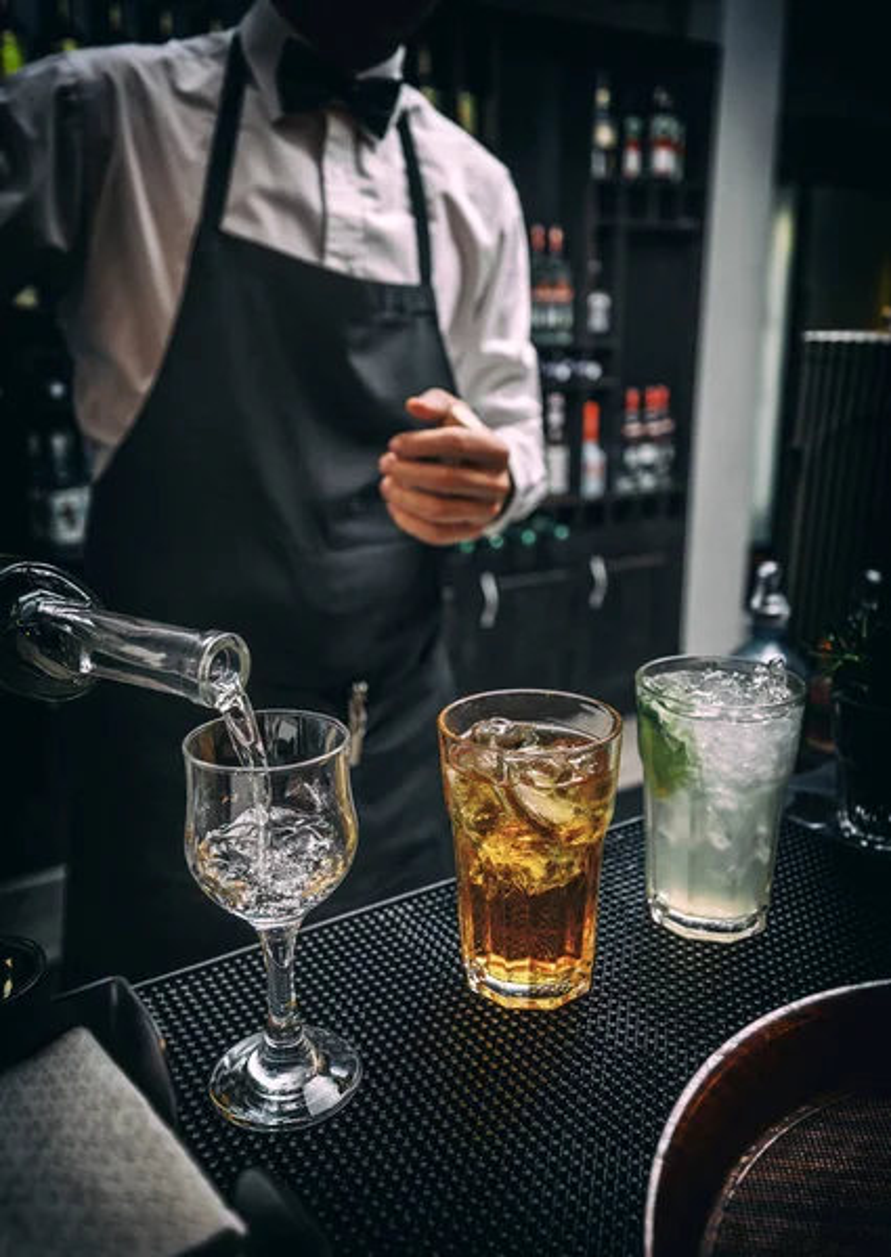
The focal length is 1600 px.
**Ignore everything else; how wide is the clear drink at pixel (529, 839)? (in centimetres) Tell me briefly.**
Just about 7.3 centimetres.

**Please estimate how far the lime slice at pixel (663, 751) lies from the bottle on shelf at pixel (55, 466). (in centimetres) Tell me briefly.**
Close to 123.7 centimetres.

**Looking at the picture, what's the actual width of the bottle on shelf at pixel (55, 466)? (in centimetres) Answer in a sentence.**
I'd estimate 7.1 centimetres.

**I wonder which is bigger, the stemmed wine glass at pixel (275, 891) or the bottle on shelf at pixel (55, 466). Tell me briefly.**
Looks like the bottle on shelf.

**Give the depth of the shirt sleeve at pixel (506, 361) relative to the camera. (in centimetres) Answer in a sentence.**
I'd estimate 141.8 centimetres.

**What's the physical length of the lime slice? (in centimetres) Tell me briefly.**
5.5 centimetres.

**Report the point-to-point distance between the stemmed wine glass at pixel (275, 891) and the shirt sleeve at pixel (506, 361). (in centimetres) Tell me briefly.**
Roughly 76.1 centimetres.

